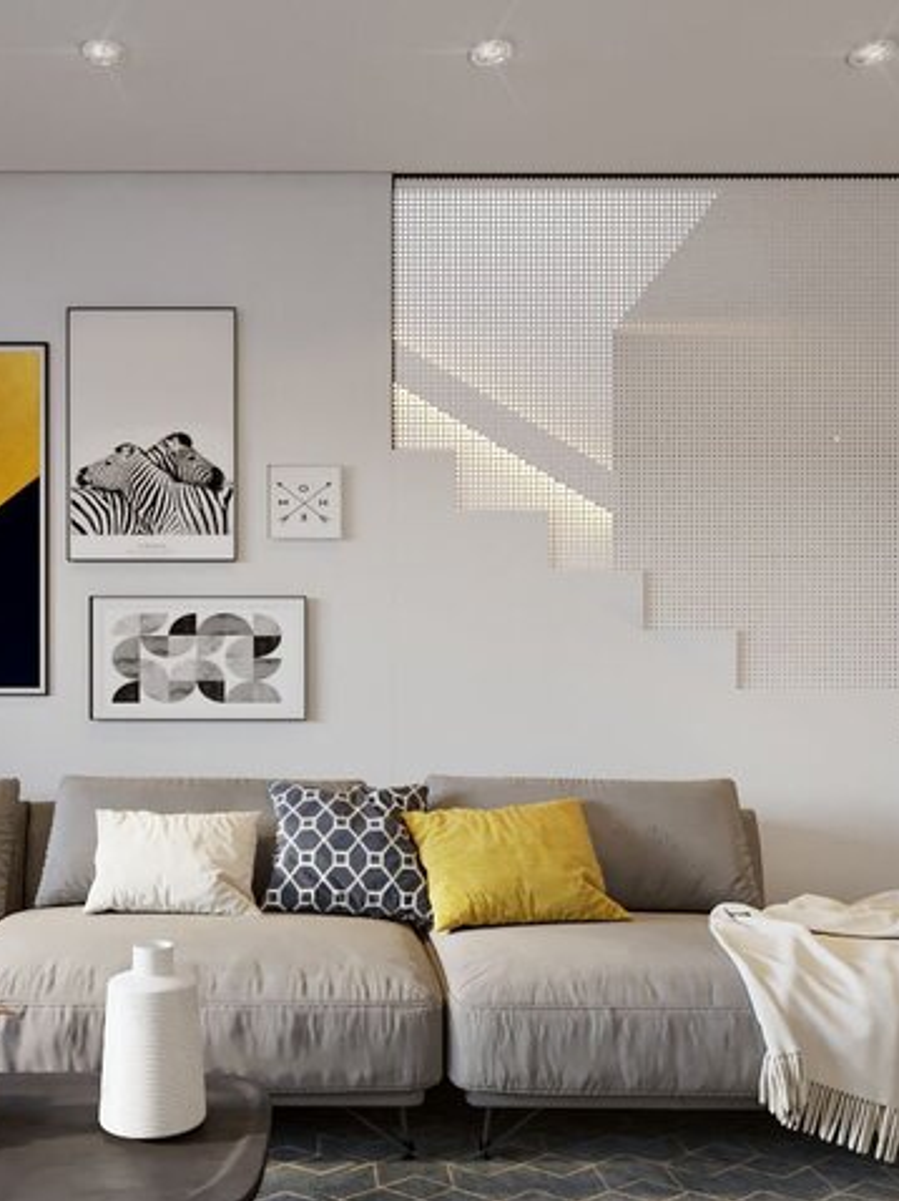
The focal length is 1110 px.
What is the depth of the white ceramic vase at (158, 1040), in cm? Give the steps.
Edges: (152, 940), (152, 1141)
Real size ≈ 32.2 cm
Apparent size = 1141 - 940 = 201 px
Depth = focal length × real size / apparent size = 1110 × 32.2 / 201 = 177.8 cm
